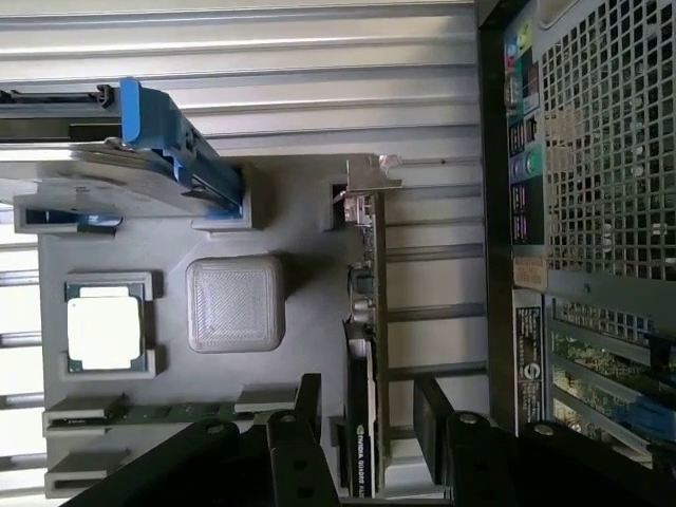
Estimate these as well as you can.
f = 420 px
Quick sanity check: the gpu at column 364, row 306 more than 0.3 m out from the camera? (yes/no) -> No
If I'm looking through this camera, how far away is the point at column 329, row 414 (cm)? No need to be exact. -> Around 27 cm
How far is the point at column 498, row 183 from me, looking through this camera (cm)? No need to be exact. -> Around 25 cm
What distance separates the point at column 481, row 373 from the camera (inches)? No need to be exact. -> Around 11 in
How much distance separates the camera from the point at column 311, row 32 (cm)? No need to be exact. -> Around 27 cm
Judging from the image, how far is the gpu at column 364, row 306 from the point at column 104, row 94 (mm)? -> Around 133 mm
